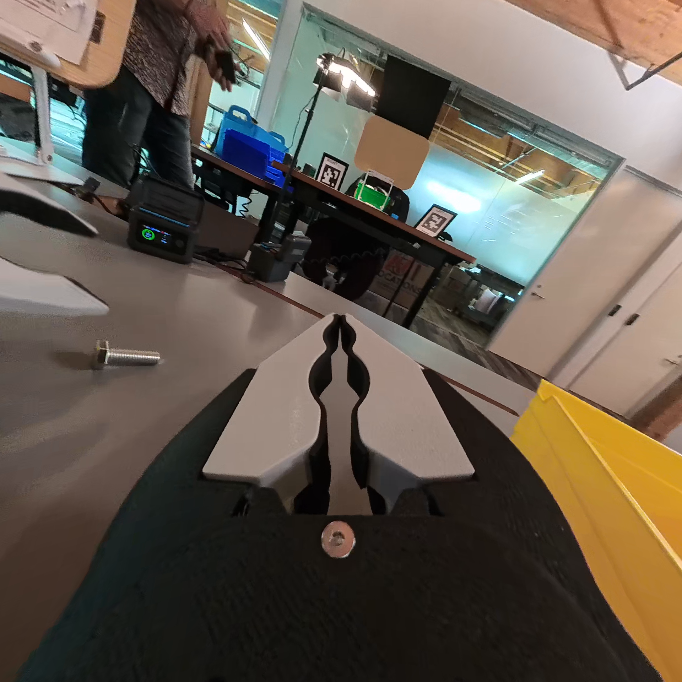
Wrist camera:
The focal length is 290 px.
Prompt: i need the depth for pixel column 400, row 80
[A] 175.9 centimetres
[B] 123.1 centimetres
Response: [B] 123.1 centimetres

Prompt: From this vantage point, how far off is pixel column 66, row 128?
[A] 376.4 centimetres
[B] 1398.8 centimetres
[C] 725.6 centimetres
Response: [A] 376.4 centimetres

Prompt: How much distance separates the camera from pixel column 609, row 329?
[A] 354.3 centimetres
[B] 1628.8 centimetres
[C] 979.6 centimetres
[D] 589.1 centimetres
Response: [A] 354.3 centimetres

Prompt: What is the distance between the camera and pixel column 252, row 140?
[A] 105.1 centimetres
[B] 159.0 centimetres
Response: [B] 159.0 centimetres

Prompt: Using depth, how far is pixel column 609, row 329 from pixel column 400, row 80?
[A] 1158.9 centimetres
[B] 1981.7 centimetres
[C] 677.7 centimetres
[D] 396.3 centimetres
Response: [D] 396.3 centimetres

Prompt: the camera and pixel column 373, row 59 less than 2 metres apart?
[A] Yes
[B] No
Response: [B] No

